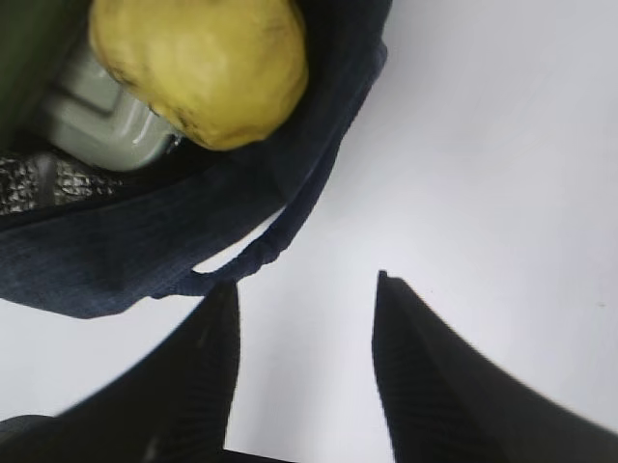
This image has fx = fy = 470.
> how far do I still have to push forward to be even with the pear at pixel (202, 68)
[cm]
about 5.3 cm
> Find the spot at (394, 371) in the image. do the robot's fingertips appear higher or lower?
higher
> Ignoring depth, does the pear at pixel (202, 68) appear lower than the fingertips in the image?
no
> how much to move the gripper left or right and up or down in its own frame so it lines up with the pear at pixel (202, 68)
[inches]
left by 1.2 in, up by 2.1 in
